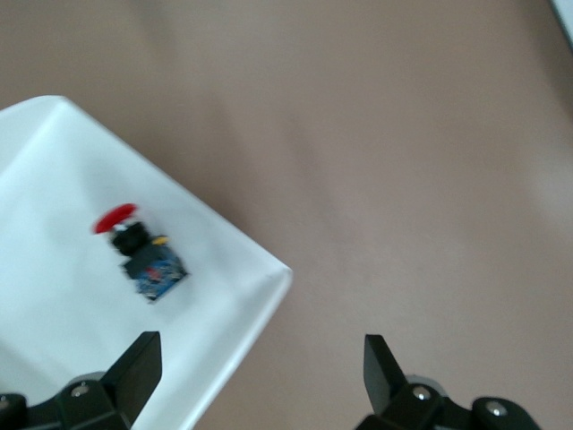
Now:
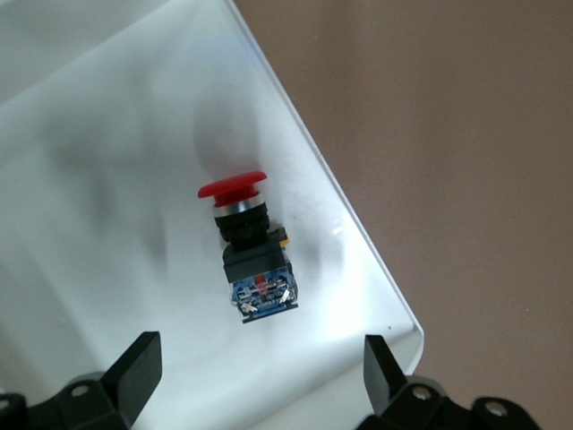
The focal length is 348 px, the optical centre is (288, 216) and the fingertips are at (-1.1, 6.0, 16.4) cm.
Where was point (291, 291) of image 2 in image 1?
[175, 271]
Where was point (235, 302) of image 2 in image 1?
[142, 292]
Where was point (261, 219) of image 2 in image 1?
[138, 230]
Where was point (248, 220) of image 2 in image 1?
[128, 234]
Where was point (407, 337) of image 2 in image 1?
[281, 277]
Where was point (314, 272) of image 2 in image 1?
[197, 255]
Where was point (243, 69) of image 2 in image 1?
[103, 148]
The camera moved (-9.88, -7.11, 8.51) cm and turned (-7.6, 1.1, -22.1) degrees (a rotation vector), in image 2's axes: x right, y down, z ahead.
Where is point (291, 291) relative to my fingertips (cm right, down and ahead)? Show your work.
Match in image 1: (175, 271)
Lens distortion: small
Without the rotation = (175, 271) rotated by (7.6, -1.1, 22.1) degrees = (164, 178)
Parallax in x = 164 - 291 = -127 px
Pixels from centre = 164 - 288 = -124 px
Depth = (focal length · move right - pixels from centre · move ahead) / parallax = (348 · (-9.88) - (-124) · 8.51) / (-127) = (-3438.24 - (-1055.24)) / (-127) = -2383 / (-127) = 18.8 cm
Right of the camera = (x - centre x) · depth / focal length = (291 - 288) · 18.8 / 348 = 0.2 cm
Down from the camera = (y - centre y) · depth / focal length = (291 - 216) · 18.8 / 348 = 4.1 cm
Offset = (right, down, depth) - fingertips = (0.2, 4.1, 18.8) - (-1.1, 6.0, 16.4) = (1.3, -1.9, 2.4) cm
Between the fingers? no
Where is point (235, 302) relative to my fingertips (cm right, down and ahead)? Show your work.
Match in image 1: (142, 292)
Lens distortion: small
Without the rotation = (142, 292) rotated by (7.6, -1.1, 22.1) degrees = (126, 185)
Parallax in y = 185 - 302 = -117 px
Pixels from centre = 185 - 216 = -31 px
Depth = (focal length · move down - pixels from centre · move ahead) / parallax = (348 · (-7.11) - (-31) · 8.51) / (-117) = (-2474.28 - (-263.81)) / (-117) = -2210.47 / (-117) = 18.9 cm
Right of the camera = (x - centre x) · depth / focal length = (235 - 288) · 18.9 / 348 = -2.9 cm
Down from the camera = (y - centre y) · depth / focal length = (302 - 216) · 18.9 / 348 = 4.7 cm
Offset = (right, down, depth) - fingertips = (-2.9, 4.7, 18.9) - (-1.1, 6.0, 16.4) = (-1.8, -1.3, 2.5) cm
Between the fingers? no
